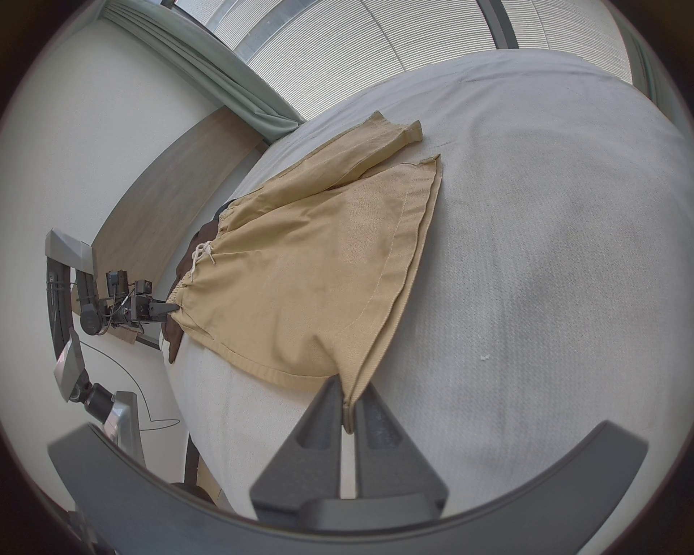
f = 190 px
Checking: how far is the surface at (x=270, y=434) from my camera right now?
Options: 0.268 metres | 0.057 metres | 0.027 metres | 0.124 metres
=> 0.124 metres
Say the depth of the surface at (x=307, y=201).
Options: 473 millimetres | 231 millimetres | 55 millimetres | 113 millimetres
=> 231 millimetres
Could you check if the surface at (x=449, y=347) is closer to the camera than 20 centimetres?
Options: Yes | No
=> Yes
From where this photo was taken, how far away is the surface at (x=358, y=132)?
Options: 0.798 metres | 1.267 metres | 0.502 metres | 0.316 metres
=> 0.316 metres
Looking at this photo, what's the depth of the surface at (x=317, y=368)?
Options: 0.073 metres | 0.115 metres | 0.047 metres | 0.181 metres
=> 0.115 metres
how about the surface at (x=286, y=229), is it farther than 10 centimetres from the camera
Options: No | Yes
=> Yes
